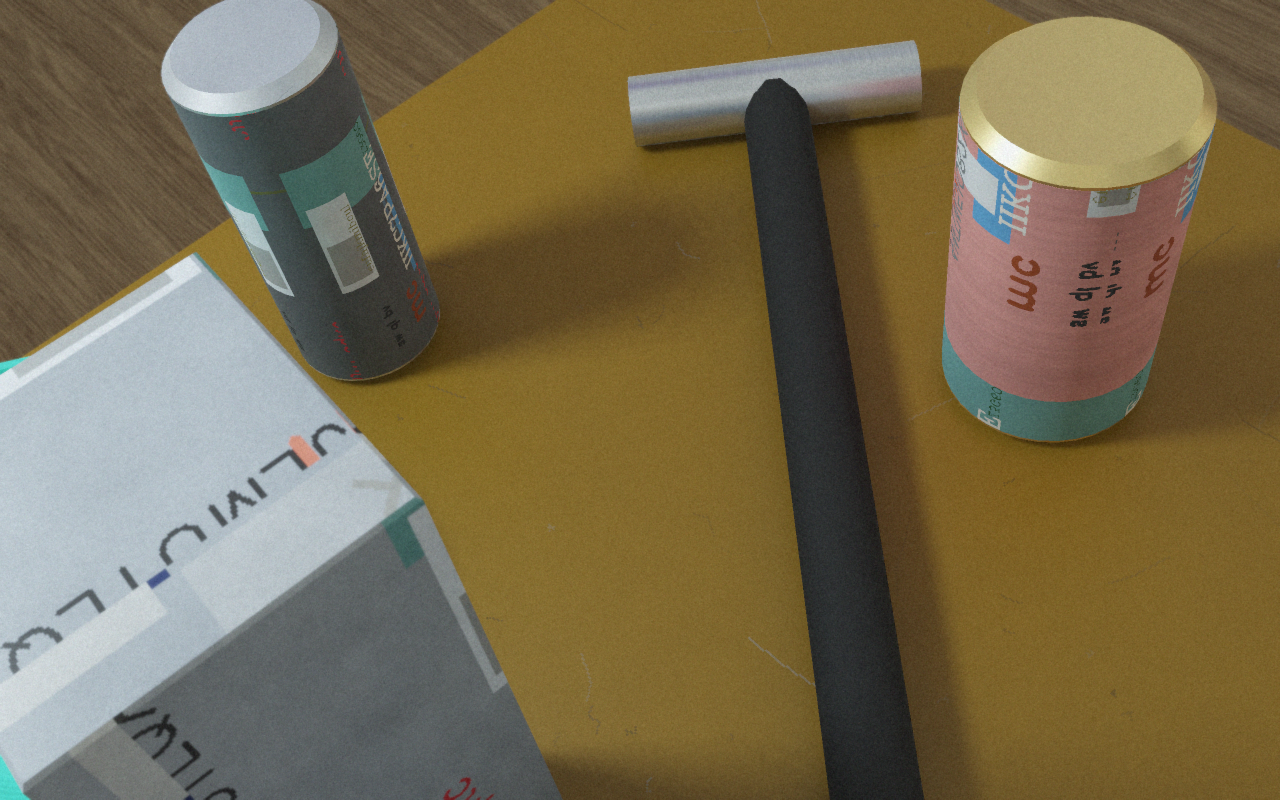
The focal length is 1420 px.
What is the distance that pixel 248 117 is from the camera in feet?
1.324

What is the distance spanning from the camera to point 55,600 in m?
0.205

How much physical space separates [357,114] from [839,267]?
0.181 m

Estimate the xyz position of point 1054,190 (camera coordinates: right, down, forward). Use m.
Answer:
(0.106, -0.054, 0.364)

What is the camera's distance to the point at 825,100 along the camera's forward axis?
0.537m

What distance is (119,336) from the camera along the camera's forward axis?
0.234m

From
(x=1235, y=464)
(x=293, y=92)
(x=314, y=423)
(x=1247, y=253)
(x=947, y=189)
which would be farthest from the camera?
(x=947, y=189)

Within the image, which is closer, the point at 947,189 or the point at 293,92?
the point at 293,92

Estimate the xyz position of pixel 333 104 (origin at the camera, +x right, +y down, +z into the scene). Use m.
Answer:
(-0.090, -0.087, 0.418)

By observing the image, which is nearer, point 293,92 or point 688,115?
point 293,92

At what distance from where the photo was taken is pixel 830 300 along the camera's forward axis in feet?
1.552

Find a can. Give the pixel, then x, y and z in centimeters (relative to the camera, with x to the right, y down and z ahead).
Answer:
(1069,221), at (11.2, -4.7, 37.1)

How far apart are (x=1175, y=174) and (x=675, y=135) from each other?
22.6cm

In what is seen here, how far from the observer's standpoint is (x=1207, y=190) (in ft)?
1.674

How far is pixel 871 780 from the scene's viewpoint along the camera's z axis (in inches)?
14.63

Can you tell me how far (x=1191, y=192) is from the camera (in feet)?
1.242

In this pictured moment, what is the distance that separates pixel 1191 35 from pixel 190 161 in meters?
1.399

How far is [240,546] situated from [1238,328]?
37.3cm
